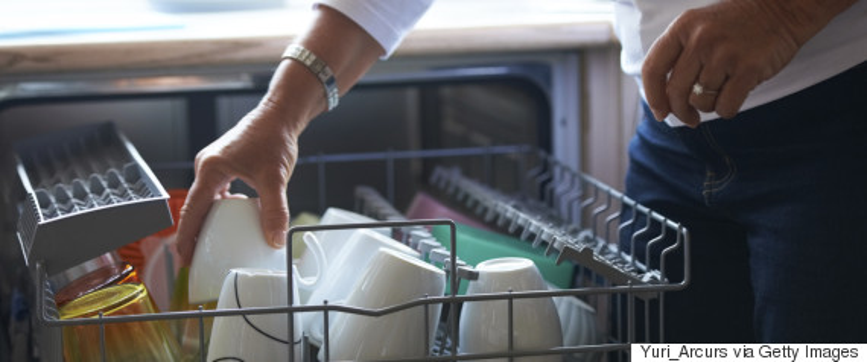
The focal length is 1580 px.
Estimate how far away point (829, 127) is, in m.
1.357
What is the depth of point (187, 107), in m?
1.873
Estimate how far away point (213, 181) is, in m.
1.438
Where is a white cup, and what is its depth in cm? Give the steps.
Pixel: (236, 248)
Edge pixels: (192, 262), (312, 238)
Apparent size = sqrt((312 - 192)^2 + (262 - 238)^2) = 122 px
Actual size: about 11.0 cm
Depth = focal length * actual size / apparent size = 1580 * 11.0 / 122 = 142.5 cm
